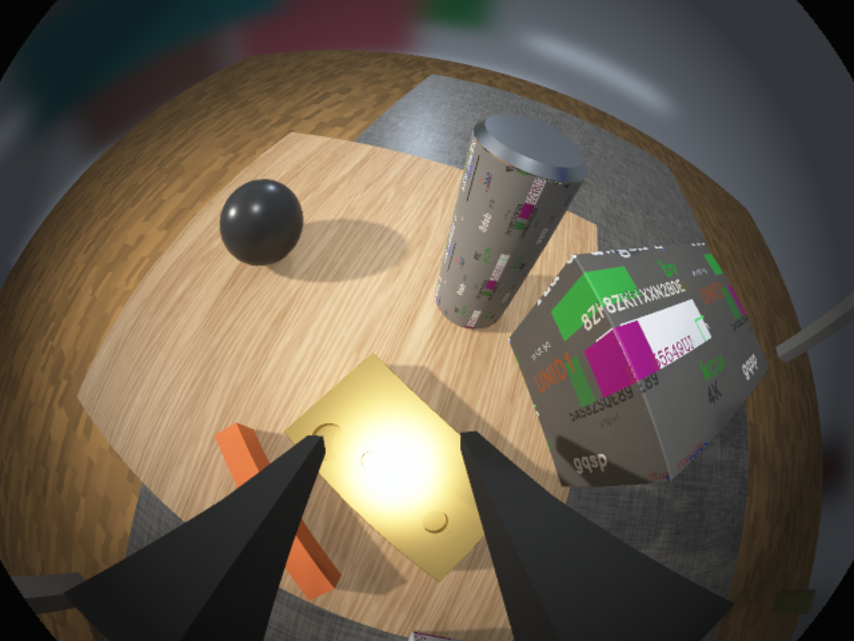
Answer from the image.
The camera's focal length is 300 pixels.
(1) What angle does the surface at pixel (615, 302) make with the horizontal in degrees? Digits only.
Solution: 0
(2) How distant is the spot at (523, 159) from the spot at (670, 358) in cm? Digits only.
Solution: 10.9
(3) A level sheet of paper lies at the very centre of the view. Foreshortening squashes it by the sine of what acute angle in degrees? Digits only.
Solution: 61
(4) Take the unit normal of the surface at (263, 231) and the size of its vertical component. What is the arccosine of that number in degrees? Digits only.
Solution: 63
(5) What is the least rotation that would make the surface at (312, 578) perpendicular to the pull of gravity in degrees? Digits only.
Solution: 0
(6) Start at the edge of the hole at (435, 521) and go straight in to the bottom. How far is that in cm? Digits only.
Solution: 0.8
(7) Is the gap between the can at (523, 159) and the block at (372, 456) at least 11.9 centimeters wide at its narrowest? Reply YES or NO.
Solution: NO
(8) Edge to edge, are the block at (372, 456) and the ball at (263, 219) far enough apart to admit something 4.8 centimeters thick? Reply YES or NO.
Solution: YES
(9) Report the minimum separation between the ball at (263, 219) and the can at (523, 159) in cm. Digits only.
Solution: 10.7
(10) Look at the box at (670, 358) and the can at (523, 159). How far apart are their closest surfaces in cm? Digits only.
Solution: 1.4
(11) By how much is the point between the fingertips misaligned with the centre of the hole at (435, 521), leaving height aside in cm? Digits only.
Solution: 4.6
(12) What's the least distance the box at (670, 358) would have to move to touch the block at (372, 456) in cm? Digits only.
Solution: 3.4
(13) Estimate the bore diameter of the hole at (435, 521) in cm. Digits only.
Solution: 1.3
